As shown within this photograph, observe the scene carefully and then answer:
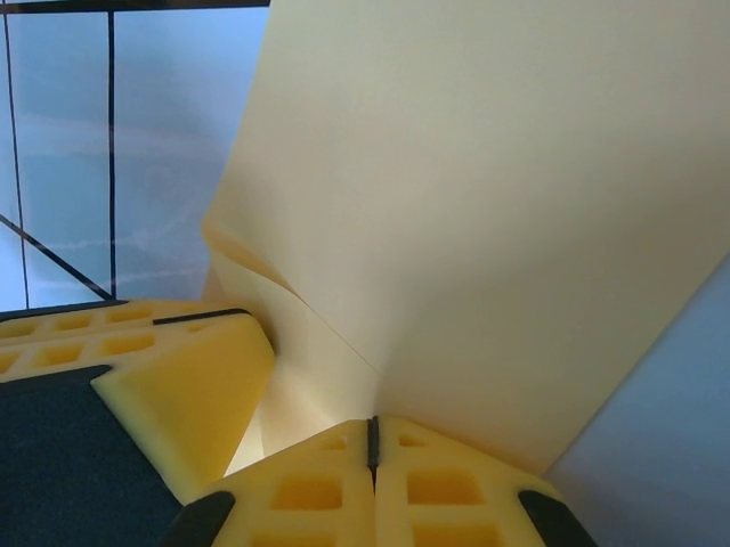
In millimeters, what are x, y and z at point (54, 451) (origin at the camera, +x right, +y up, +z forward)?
(-52, -29, 74)

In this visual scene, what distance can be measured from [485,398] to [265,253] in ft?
0.202

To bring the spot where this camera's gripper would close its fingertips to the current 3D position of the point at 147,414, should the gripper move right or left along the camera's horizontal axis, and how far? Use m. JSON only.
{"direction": "left", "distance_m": 0.041}

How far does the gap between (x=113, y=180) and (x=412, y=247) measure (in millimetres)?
122

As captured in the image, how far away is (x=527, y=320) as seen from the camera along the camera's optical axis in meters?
0.073

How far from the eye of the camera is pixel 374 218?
8.8 cm

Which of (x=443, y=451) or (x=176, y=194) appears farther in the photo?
(x=176, y=194)

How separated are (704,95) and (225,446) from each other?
10.0 centimetres

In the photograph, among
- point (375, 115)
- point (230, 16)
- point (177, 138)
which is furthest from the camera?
point (177, 138)

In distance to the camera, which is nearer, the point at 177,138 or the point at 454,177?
the point at 454,177

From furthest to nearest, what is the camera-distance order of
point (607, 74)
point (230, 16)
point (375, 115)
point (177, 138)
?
point (177, 138) > point (230, 16) > point (375, 115) > point (607, 74)

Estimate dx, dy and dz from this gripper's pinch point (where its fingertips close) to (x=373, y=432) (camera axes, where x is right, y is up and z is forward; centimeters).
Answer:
(0.0, 0.6, -1.1)

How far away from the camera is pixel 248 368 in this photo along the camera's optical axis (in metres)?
0.104

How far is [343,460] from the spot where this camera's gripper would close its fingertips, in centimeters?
2.3

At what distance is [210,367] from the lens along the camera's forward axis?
0.094 meters

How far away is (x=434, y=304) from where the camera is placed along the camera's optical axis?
0.083m

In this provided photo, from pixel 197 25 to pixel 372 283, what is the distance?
0.268 feet

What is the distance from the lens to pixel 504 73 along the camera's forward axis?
2.71 inches

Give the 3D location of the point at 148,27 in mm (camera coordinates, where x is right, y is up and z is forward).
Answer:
(-62, 71, 127)

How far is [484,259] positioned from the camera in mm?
76

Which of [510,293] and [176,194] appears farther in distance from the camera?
[176,194]

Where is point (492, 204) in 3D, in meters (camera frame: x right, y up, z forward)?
(0.021, 0.012, 0.073)

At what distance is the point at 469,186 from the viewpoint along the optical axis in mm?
75

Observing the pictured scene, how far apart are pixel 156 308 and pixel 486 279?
0.082 metres

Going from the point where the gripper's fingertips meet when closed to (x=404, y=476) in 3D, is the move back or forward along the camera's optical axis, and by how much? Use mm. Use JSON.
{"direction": "back", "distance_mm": 26}

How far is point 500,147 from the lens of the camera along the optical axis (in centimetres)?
7.1

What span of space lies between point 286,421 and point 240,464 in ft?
0.096
